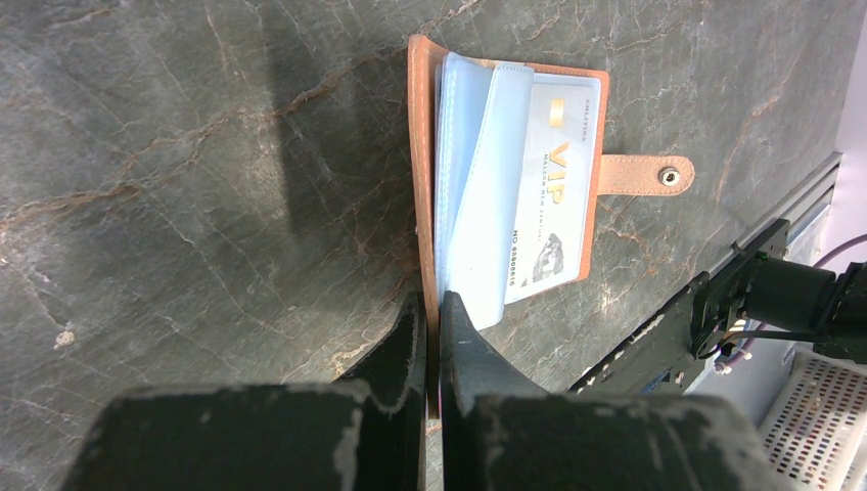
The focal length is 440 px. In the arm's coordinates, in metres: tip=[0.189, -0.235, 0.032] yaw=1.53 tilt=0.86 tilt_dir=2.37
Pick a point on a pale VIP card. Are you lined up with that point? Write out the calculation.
Pale VIP card: pixel (564, 104)
Going straight down, the gripper lands at: (392, 280)
Offset right in the image ~ 0.080 m
Offset up in the image ~ 0.064 m
Image right, in the arm's axes = (cos(yaw), sin(yaw)) = (cos(1.53), sin(1.53)) = (0.041, 0.999)
Image up, in the arm's axes = (-sin(yaw), cos(yaw)) = (-0.999, 0.041)
Move = offset right * image right + offset up * image up = 0.080 * (0.041, 0.999) + 0.064 * (-0.999, 0.041) = (-0.061, 0.083) m
Target = tip + move = (0.189, -0.235) + (-0.061, 0.083) = (0.128, -0.152) m
Length of the move = sqrt((-0.061)**2 + 0.083**2) = 0.103 m
Lined up (within 0.02 m)? 0.103 >= 0.02, so no
